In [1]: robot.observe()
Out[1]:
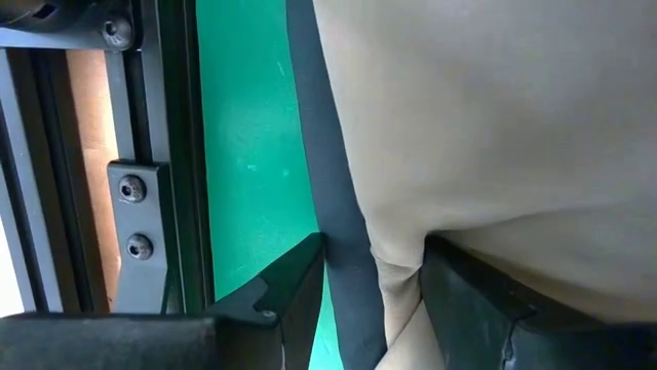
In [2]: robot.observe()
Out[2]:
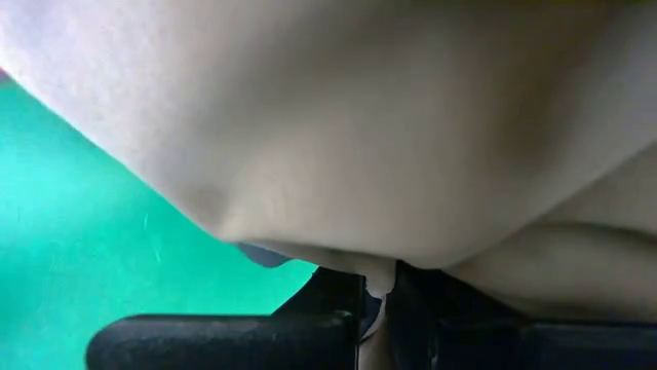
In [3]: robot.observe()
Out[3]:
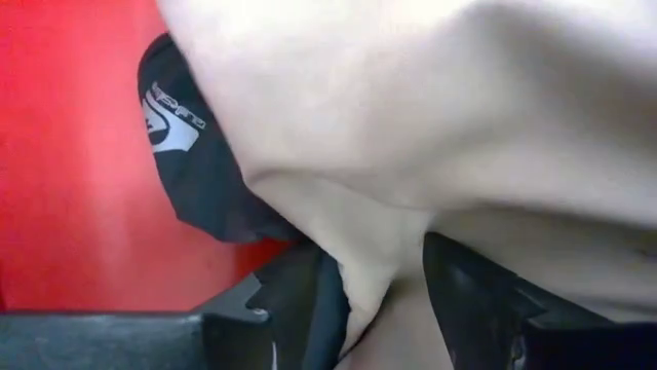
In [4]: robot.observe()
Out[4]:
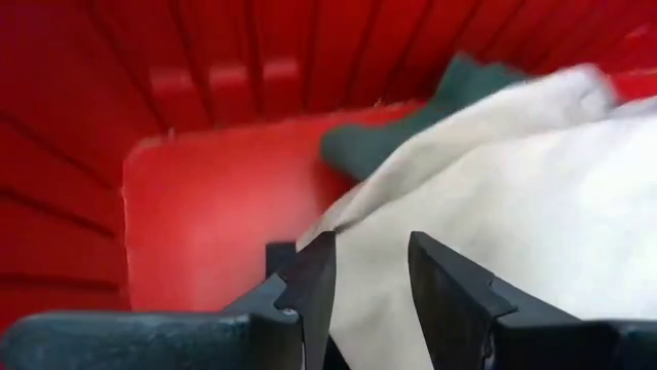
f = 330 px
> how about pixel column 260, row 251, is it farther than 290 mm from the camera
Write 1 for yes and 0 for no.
0
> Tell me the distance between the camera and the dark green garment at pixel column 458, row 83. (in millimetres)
214 mm
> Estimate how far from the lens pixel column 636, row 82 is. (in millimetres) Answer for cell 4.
289 mm
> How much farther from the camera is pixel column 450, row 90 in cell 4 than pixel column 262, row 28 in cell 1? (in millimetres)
107 mm
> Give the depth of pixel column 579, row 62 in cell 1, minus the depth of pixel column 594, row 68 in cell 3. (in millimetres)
23 mm
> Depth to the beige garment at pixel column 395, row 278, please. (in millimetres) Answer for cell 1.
104 mm
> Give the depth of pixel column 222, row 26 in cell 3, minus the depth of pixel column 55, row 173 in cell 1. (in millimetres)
-57 mm
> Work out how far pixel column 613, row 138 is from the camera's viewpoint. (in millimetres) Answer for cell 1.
87 mm
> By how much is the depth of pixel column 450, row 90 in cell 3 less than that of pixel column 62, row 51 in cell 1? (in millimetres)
29 mm
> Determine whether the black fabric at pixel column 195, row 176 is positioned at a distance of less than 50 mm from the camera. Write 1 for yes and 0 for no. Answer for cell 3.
0
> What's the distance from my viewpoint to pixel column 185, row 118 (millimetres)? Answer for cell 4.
209 mm
